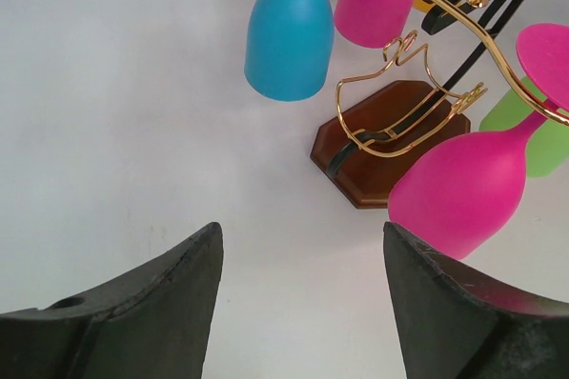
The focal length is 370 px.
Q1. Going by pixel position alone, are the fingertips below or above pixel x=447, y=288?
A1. The fingertips appear above pixel x=447, y=288 in the camera image.

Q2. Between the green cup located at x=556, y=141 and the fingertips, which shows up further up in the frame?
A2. In the frame, the green cup located at x=556, y=141 appears further up.

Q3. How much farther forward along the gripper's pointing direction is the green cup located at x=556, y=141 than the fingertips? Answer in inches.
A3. Estimated 6 inches.

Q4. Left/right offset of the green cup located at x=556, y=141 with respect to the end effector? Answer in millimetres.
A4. 215 millimetres right, approximately.

